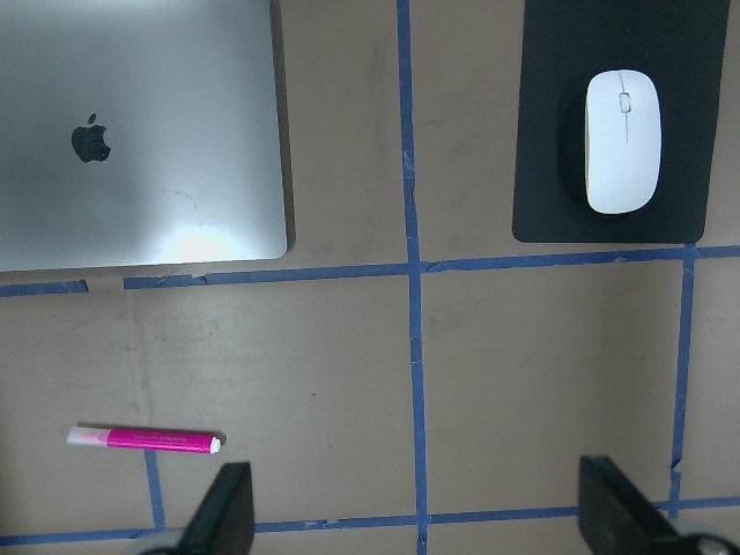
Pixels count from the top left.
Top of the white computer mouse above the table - 2.7 cm
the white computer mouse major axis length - 11.2 cm
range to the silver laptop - 43.4 cm
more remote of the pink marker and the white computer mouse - the pink marker
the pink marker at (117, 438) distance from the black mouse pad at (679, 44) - 58.4 cm
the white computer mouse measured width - 6.0 cm
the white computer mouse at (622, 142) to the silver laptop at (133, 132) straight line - 38.8 cm
